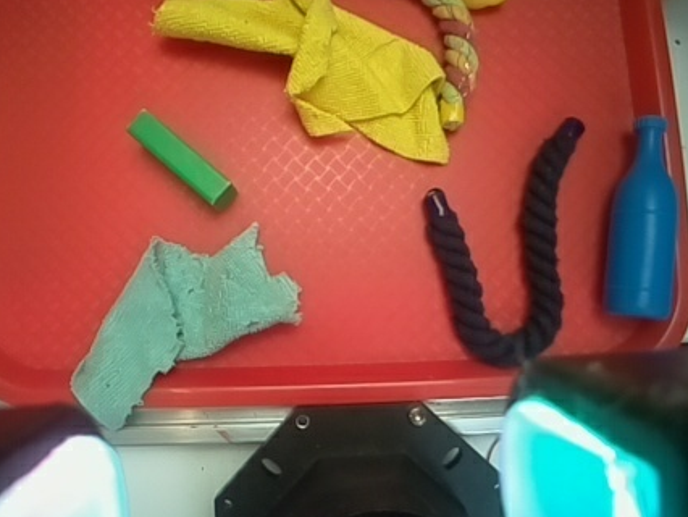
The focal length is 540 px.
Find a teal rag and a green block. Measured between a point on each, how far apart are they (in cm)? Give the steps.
Teal rag: at (191, 317), depth ≈ 27.8 cm
Green block: at (181, 160), depth ≈ 27.8 cm
Gap across the image ≈ 8.2 cm
Depth gap = 27.8 − 27.8 = 0.0 cm
Distance = √(gap across the image² + depth gap²) = √(8.2² + 0.0²) = 8.2 cm
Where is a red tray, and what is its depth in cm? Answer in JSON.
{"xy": [5, 50], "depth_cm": 29.7}
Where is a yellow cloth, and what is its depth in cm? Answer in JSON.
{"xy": [327, 57], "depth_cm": 26.8}
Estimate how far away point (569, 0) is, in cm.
30.8
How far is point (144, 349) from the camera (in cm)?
27.6
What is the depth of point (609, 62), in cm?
30.6
